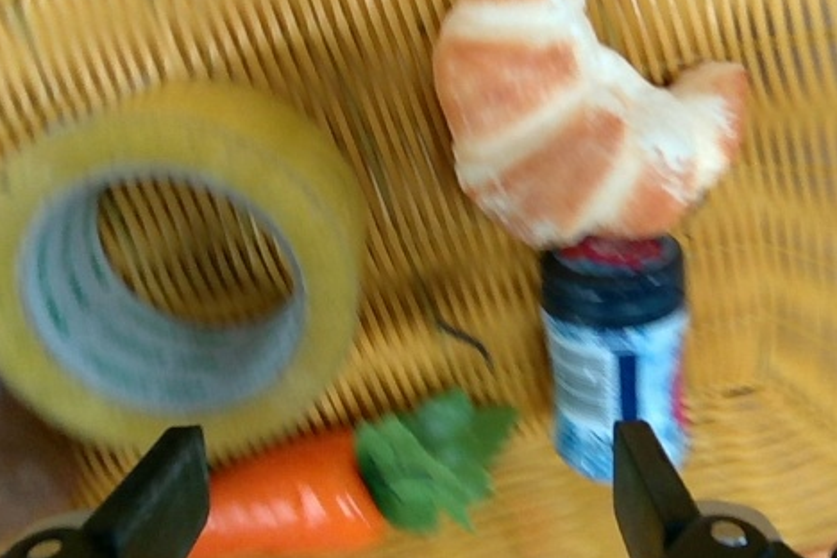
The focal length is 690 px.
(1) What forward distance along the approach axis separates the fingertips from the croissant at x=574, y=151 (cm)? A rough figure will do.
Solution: 4 centimeters
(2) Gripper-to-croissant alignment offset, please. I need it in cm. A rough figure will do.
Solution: 4 centimeters right, 6 centimeters up
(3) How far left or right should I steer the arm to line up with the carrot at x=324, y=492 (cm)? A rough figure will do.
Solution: 4 centimeters left
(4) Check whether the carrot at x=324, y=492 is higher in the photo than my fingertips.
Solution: no
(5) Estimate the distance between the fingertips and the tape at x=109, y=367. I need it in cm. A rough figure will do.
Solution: 11 centimeters
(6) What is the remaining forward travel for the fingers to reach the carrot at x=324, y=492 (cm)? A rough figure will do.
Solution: 8 centimeters
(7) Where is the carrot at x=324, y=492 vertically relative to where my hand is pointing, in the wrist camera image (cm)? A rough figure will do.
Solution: 6 centimeters down
